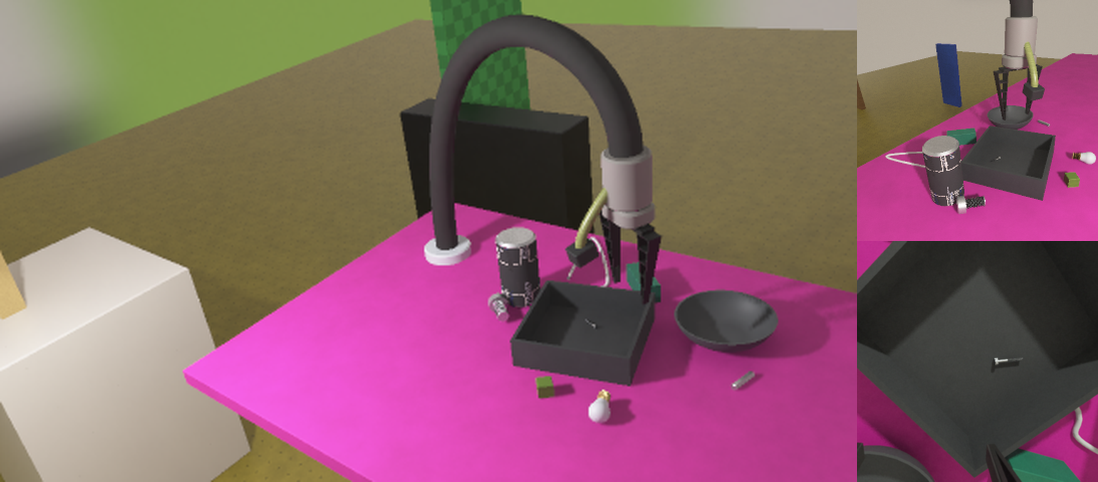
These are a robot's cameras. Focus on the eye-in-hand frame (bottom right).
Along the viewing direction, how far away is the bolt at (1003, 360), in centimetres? Approximately 17.4 cm.
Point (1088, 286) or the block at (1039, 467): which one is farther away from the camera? The block at (1039, 467).
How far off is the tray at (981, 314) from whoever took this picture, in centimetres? Approximately 16.3 cm.
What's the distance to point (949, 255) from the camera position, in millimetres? Approximately 145 mm.
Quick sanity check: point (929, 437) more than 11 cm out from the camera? Yes.
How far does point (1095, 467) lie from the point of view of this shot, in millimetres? Approximately 243 mm.
